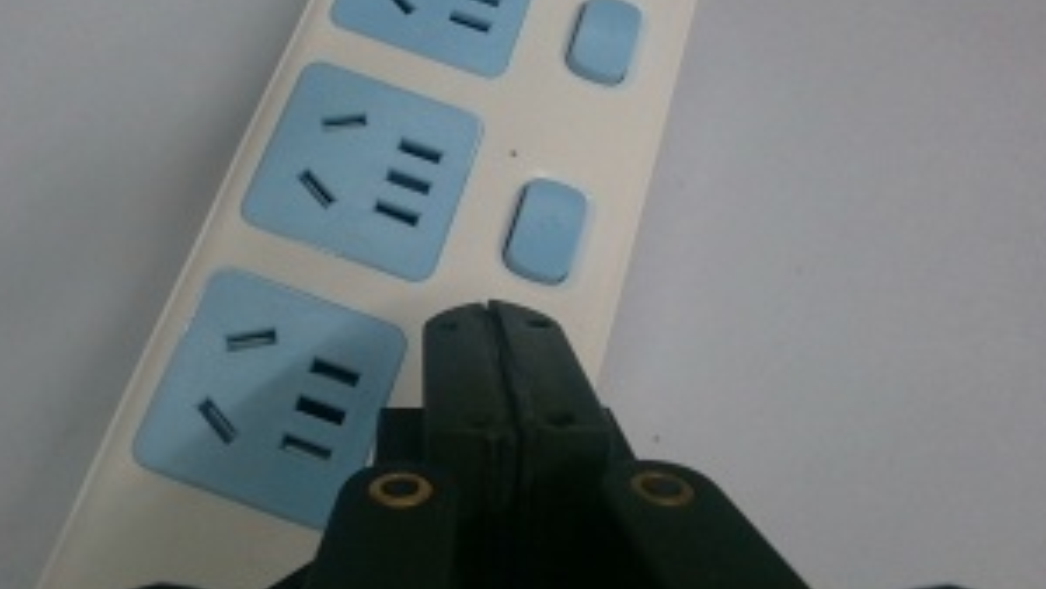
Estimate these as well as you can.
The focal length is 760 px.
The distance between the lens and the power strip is 133 mm.
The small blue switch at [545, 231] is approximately 12 mm in width.
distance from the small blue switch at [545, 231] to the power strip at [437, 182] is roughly 21 mm
